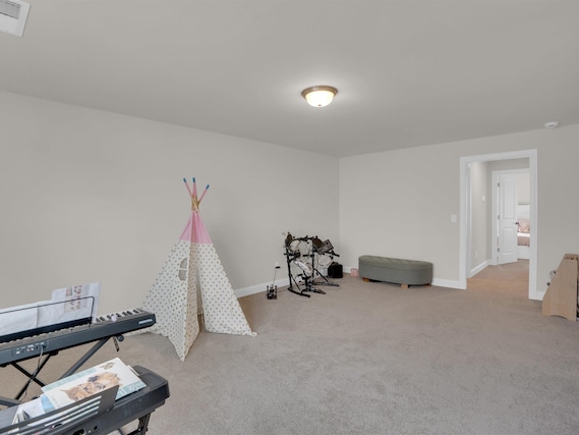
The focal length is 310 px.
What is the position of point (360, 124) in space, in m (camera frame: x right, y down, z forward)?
(0.91, -1.19, 4.08)

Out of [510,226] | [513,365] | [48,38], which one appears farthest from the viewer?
[510,226]

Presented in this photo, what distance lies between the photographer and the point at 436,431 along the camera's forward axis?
1.90 meters

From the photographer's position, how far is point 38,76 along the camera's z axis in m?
2.47

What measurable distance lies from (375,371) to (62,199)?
3.33 meters

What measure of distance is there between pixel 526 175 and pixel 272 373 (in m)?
9.37

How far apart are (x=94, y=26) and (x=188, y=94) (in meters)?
1.09

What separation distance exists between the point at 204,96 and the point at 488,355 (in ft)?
11.5

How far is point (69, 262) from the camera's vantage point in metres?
3.10

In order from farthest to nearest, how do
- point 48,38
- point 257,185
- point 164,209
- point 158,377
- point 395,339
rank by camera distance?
point 257,185 > point 164,209 > point 395,339 > point 48,38 > point 158,377

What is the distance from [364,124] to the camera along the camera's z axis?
4.08 meters

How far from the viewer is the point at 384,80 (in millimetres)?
2703

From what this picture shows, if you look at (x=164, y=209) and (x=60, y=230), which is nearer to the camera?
(x=60, y=230)

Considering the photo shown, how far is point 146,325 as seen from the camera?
1.71 metres

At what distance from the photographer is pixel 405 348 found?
2.99 metres

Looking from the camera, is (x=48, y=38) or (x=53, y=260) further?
(x=53, y=260)

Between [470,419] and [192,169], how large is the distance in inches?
145

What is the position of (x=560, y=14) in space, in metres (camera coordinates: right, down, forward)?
(1.53, -1.15, 1.84)

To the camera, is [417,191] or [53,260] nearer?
[53,260]

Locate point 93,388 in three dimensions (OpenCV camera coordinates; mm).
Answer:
(-760, 660, 1185)

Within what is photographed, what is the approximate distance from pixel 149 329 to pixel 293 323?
5.20ft

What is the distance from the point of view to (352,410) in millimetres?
2086

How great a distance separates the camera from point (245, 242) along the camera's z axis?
15.5 ft
